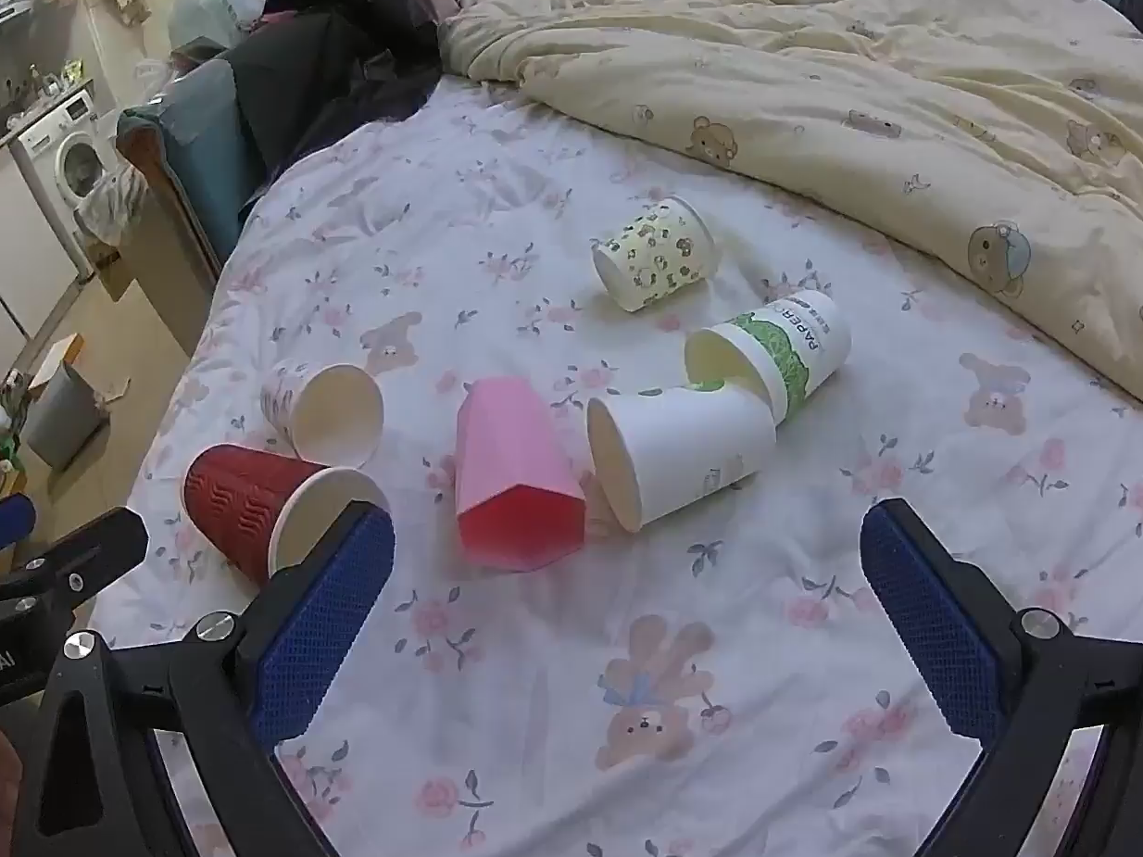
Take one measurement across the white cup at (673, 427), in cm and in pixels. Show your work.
Physical span ≈ 5.7 cm
Edges: (655, 391), (707, 494)
Span in pixels = √((707 - 655)² + (494 - 391)²) = 115 px
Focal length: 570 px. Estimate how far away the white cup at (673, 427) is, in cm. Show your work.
Depth = focal length · physical span / span in pixels = 570 · 5.7 / 115 = 28.3 cm
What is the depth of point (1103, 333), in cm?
28.7
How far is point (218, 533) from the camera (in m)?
0.239
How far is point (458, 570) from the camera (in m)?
0.282
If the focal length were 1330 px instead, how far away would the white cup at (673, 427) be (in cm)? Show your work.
Depth = focal length · physical span / span in pixels = 1330 · 5.7 / 115 = 65.9 cm
